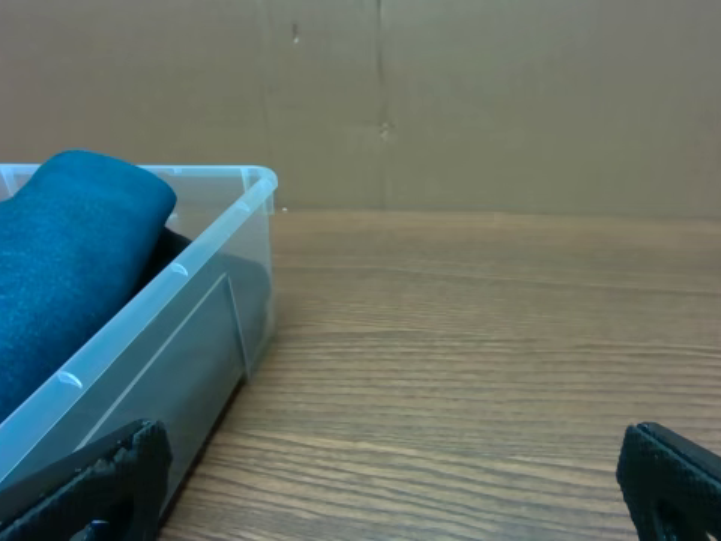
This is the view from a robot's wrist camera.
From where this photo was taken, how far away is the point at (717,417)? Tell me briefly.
The point at (717,417) appears at a camera distance of 305mm.
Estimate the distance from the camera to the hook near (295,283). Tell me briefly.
I can't see the hook here.
